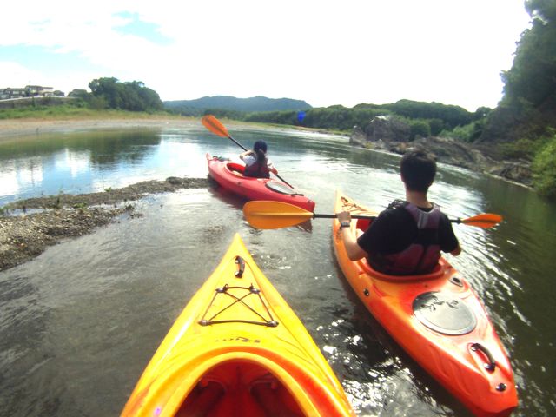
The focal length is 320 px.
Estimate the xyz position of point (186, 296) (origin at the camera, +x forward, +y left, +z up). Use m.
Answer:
(4.14, 1.17, -1.13)

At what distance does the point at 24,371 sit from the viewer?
2.95 metres

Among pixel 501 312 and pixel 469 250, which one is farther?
pixel 469 250

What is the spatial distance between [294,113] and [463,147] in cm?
5671

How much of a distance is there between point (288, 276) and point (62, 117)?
34.2 m

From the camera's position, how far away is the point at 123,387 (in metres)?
2.83

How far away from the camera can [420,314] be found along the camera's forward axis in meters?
3.23

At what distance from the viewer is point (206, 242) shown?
5805 mm

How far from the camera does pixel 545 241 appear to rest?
7508mm

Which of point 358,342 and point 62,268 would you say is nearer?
point 358,342

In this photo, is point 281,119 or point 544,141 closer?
point 544,141

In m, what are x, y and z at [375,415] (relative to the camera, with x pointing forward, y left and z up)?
(2.75, -0.83, -1.76)

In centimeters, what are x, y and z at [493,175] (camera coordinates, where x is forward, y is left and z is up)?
(1978, -1317, 205)

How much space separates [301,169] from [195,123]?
33.2 m

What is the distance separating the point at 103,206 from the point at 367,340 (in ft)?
20.2

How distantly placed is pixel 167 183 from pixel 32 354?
6724 millimetres

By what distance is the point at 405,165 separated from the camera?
3094 millimetres

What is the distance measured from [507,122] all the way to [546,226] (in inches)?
912

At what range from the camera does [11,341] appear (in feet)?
10.7

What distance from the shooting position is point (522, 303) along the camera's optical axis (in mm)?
4562

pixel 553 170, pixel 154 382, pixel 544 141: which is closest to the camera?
pixel 154 382

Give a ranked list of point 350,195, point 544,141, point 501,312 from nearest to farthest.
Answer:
point 501,312 → point 350,195 → point 544,141

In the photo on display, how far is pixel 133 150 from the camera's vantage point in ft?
53.7
